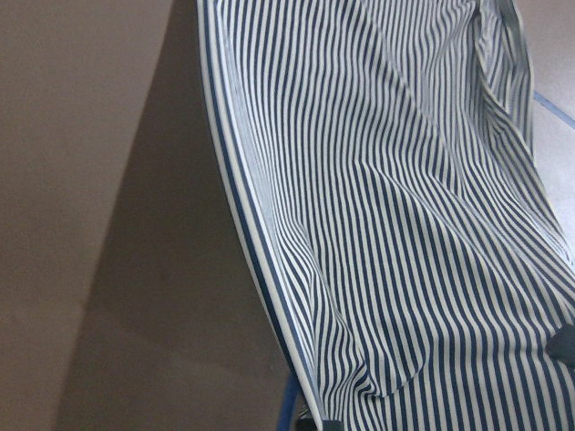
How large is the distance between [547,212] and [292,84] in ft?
0.759

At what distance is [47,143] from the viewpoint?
24.0 centimetres

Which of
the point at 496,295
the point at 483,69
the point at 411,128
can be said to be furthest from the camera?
the point at 483,69

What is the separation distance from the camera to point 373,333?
10.26 inches

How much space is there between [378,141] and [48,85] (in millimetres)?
222

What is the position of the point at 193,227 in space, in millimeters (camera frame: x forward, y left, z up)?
(279, 62, -8)

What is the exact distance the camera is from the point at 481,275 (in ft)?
0.938

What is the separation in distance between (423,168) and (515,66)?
181mm

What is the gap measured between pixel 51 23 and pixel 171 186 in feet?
0.377

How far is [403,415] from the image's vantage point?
247mm

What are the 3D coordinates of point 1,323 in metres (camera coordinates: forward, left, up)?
(0.224, 0.152, -0.058)

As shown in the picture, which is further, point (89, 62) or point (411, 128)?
point (411, 128)

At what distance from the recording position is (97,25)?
0.257 metres

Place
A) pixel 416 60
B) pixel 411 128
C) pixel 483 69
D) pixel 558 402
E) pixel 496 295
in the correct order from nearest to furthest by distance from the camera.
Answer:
pixel 558 402
pixel 496 295
pixel 411 128
pixel 416 60
pixel 483 69

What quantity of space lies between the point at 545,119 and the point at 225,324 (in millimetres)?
458

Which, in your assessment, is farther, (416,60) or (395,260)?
(416,60)

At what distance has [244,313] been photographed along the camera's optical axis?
292 millimetres

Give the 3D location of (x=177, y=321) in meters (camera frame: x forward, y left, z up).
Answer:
(0.269, 0.070, -0.067)

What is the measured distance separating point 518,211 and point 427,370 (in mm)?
161

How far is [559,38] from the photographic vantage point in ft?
1.772

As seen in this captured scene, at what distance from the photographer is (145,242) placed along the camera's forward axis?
263mm

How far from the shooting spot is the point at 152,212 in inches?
10.50

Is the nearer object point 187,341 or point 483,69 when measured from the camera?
point 187,341
